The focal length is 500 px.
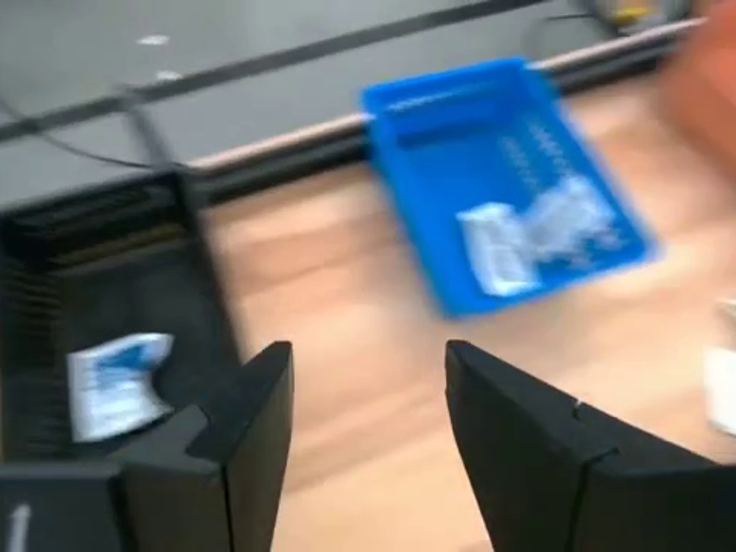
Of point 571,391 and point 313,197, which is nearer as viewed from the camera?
point 571,391

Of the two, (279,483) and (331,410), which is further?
(331,410)

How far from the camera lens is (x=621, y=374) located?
29.5 cm

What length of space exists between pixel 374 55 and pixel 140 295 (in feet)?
4.93

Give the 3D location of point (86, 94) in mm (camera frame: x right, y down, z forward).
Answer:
(-837, -541, 1406)

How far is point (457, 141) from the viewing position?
352 millimetres

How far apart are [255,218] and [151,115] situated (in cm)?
129.1

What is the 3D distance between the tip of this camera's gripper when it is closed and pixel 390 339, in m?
0.18

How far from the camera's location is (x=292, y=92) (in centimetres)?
148.8

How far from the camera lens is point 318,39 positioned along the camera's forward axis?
5.266ft

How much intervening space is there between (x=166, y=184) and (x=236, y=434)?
0.768 feet

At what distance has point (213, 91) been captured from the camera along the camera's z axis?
146.1 centimetres

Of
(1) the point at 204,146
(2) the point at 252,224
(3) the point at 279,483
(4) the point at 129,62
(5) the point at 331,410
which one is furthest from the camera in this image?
(4) the point at 129,62

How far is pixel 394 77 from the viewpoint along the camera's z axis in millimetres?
1561

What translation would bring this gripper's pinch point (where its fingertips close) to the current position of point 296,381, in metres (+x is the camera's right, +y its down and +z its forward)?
(-0.041, 0.038, 0.161)

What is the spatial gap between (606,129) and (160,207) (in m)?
0.32

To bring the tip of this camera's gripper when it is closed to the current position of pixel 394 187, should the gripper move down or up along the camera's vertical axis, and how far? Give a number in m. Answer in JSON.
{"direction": "up", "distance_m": 0.073}

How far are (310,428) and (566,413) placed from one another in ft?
0.68

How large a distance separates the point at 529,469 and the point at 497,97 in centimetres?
30.6

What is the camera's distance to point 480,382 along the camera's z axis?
87 mm

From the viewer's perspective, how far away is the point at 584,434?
0.07 metres

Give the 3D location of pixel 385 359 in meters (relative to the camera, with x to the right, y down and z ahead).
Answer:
(0.009, 0.047, 0.283)

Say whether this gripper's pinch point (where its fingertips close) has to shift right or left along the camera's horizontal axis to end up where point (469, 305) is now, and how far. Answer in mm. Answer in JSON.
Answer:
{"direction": "right", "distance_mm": 47}

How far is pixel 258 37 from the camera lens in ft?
5.19

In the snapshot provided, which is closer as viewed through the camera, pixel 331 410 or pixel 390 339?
pixel 331 410

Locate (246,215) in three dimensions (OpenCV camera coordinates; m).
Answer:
(-0.079, -0.039, 0.313)

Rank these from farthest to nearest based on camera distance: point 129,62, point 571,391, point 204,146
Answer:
point 129,62 → point 204,146 → point 571,391
